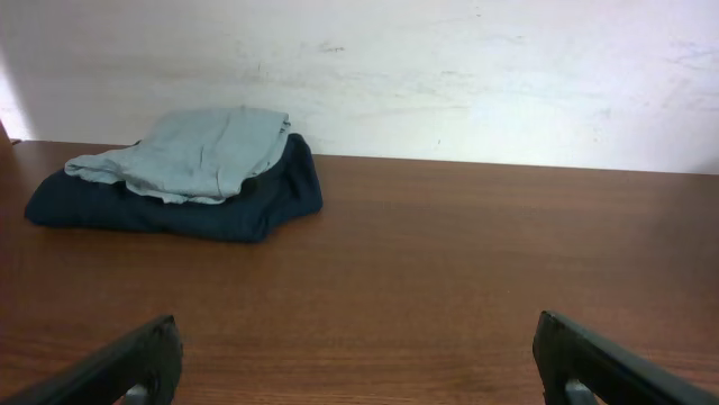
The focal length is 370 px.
Ignoring sideways offset, the dark blue garment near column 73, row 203 is ahead of the fingertips along the tool axis by 28.3 cm.
Ignoring sideways offset, the light blue-grey fabric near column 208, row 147 is ahead of the fingertips along the tool axis by 34.6 cm.
Horizontally, the light blue-grey fabric is offset from the gripper to the left.
For alignment with the dark blue garment, the direction of travel is left.
